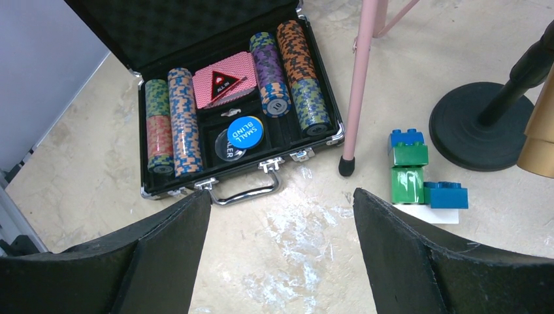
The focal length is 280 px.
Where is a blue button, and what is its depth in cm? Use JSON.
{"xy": [245, 132], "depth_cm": 39.9}
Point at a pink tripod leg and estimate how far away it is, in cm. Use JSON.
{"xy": [366, 26], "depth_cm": 24.8}
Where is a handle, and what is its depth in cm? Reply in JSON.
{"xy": [262, 191], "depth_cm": 38.2}
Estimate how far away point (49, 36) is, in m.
0.54
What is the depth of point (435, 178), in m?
0.33
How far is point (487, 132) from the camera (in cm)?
31.6
